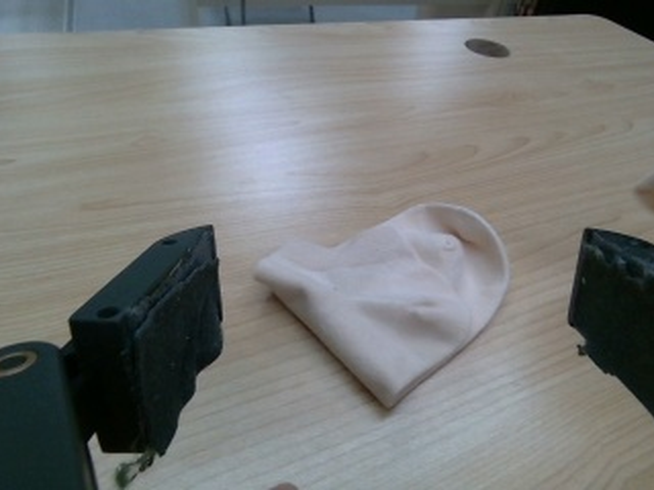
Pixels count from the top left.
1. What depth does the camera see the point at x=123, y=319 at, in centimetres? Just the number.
6.5
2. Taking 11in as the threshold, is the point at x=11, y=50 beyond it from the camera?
yes
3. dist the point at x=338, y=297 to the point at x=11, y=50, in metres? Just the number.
0.350
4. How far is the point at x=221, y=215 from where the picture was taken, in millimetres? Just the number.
247
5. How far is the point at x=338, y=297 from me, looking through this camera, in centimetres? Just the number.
19.2
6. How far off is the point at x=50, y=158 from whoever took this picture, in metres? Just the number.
0.269
